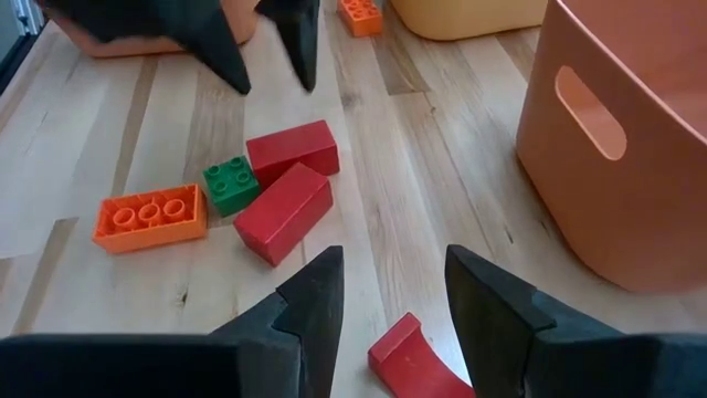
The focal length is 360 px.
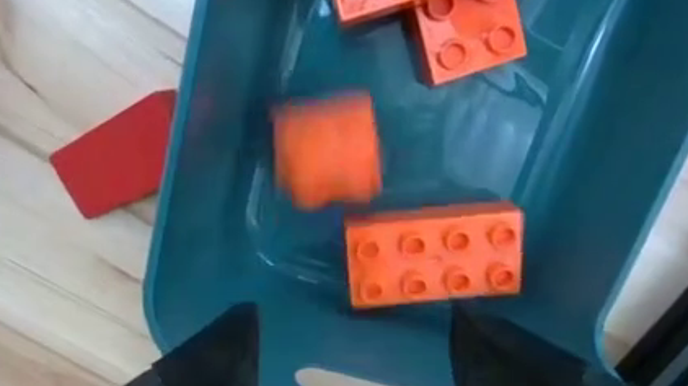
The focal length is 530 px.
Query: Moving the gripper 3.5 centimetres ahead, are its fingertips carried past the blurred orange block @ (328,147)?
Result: no
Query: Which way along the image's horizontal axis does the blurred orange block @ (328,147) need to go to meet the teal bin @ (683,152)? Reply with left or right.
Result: right
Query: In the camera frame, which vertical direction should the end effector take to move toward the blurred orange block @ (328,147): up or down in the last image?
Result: up
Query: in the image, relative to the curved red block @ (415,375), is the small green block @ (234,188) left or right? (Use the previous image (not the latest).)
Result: left
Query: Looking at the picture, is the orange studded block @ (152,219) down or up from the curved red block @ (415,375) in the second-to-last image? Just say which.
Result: up
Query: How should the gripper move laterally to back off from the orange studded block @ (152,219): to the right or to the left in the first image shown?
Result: right
